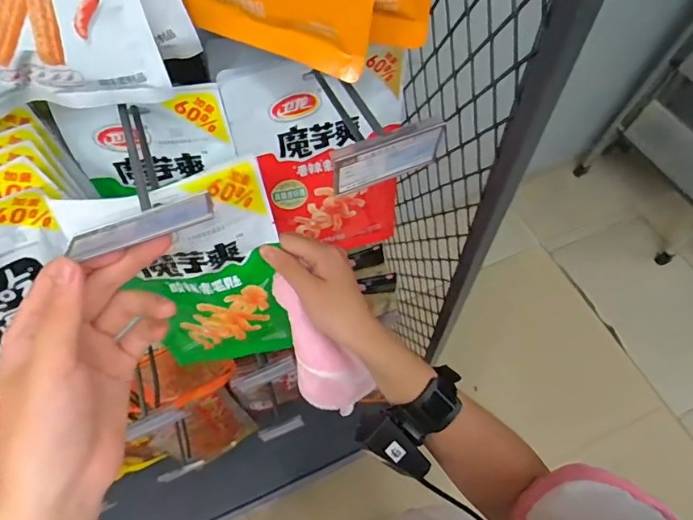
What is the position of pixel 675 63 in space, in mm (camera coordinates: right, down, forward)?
(1055, -630, 1460)

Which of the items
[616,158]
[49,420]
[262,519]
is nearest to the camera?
[49,420]

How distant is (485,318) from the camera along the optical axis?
163.2cm

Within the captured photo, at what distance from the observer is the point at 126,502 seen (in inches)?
42.06

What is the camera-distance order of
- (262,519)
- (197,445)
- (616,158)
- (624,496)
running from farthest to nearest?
(616,158), (262,519), (197,445), (624,496)

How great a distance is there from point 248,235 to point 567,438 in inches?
61.34

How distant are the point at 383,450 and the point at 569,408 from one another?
1385mm

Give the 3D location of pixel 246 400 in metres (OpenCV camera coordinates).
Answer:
(-0.223, 0.314, 1.020)

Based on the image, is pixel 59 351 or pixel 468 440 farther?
pixel 468 440

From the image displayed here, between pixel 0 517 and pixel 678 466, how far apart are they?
1.670m

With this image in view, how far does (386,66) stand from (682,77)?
157.0 centimetres

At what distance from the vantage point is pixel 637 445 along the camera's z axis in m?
1.404

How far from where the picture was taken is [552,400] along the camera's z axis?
154.7cm

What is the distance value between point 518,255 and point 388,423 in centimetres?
134.4

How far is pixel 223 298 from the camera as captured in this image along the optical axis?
406 millimetres

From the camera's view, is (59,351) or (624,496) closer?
(59,351)

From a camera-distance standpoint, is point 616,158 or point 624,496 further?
point 616,158

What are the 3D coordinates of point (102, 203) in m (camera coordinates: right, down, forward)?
(-0.171, -0.039, 0.319)

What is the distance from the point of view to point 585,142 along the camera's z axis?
1.779m

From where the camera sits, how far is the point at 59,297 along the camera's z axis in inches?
8.54

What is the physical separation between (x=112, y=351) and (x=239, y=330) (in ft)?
0.646

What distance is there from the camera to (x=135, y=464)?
3.372ft

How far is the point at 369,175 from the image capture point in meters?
0.317
